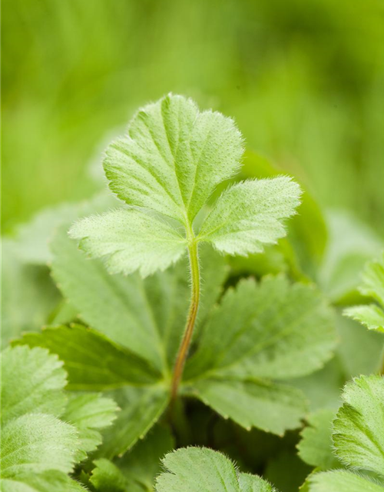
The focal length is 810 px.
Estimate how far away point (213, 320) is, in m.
0.237
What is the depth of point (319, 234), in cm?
28.9
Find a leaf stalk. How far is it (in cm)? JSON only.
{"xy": [190, 315], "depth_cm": 19.9}
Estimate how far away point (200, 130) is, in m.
0.200
